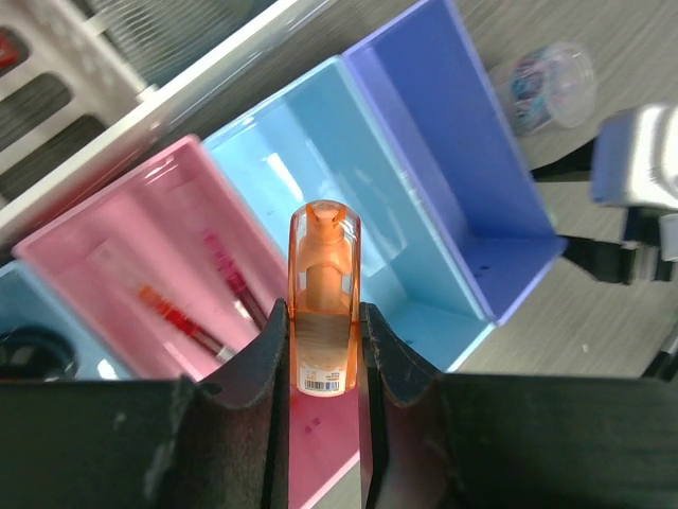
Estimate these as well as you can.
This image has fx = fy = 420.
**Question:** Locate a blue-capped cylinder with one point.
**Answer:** No blue-capped cylinder in this image.

**Question:** Identify the one closer to the camera: the surface at (104, 164) or the light blue bin at (350, 180).
**Answer:** The surface at (104, 164).

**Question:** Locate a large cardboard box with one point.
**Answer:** Not in the image.

**Question:** Point to the purple bin.
**Answer:** (466, 158)

**Question:** Give a pixel on the pink bin, and its distance along the optical axis in m.
**Answer:** (117, 281), 0.214 m

